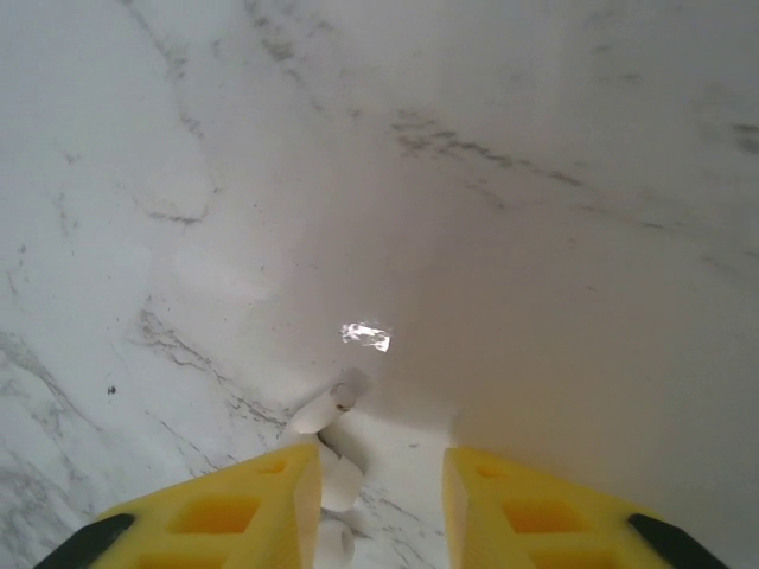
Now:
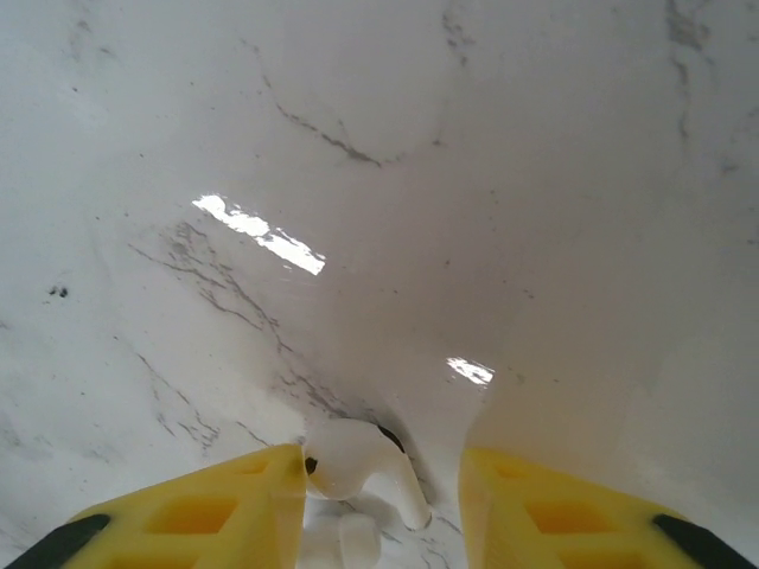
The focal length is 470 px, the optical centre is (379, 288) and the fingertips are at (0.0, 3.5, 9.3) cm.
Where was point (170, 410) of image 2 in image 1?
[192, 462]
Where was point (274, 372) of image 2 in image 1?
[225, 402]
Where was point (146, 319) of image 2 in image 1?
[153, 390]
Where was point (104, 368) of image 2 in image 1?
[150, 440]
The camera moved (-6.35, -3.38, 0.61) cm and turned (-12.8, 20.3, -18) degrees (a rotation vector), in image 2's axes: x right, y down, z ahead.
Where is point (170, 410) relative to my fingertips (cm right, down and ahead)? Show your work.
Match in image 1: (192, 462)
Lens distortion: small
With the camera's turn undone = (192, 462) rotated by (12.8, -20.3, 18) degrees = (-68, 272)
Disparity in x = -68 - 170 = -238 px
Pixels from centre = -68 - 379 = -447 px
Depth = (focal length * move right - pixels from centre * move ahead) / disparity = (470 * (-6.35) - (-447) * 0.61) / (-238) = (-2984.5 - (-272.67)) / (-238) = -2711.83 / (-238) = 11.4 cm
Right of the camera = (x - centre x) * depth / focal length = (170 - 379) * 11.4 / 470 = -5.1 cm
Down from the camera = (y - centre y) * depth / focal length = (410 - 288) * 11.4 / 470 = 3.0 cm
Offset = (right, down, depth) - fingertips = (-5.1, 3.0, 11.4) - (0.0, 3.5, 9.3) = (-5.1, -0.5, 2.1) cm
Between the fingers? no
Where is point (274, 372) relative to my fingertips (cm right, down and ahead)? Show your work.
Match in image 1: (225, 402)
Lens distortion: small
With the camera's turn undone = (225, 402) rotated by (12.8, -20.3, 18) degrees = (-5, 215)
Disparity in x = -5 - 274 = -279 px
Pixels from centre = -5 - 379 = -384 px
Depth = (focal length * move right - pixels from centre * move ahead) / disparity = (470 * (-6.35) - (-384) * 0.61) / (-279) = (-2984.5 - (-234.24)) / (-279) = -2750.26 / (-279) = 9.9 cm
Right of the camera = (x - centre x) * depth / focal length = (274 - 379) * 9.9 / 470 = -2.2 cm
Down from the camera = (y - centre y) * depth / focal length = (372 - 288) * 9.9 / 470 = 1.8 cm
Offset = (right, down, depth) - fingertips = (-2.2, 1.8, 9.9) - (0.0, 3.5, 9.3) = (-2.2, -1.7, 0.6) cm
Between the fingers? maybe
